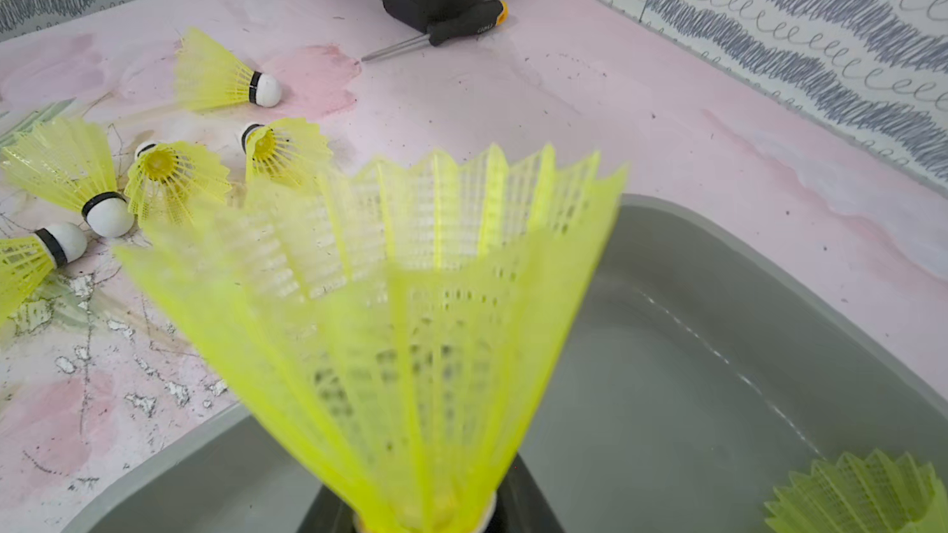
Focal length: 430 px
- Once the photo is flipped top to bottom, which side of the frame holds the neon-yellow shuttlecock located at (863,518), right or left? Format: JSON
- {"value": "right"}
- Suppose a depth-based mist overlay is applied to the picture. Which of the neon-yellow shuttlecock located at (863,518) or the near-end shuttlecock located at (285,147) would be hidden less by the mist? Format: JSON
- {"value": "the neon-yellow shuttlecock"}
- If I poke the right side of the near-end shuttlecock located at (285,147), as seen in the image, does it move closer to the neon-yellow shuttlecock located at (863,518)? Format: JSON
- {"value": "no"}
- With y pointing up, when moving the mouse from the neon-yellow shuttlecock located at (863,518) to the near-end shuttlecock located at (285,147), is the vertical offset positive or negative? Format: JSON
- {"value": "positive"}
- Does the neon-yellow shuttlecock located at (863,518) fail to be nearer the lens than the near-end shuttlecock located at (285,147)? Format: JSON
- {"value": "no"}
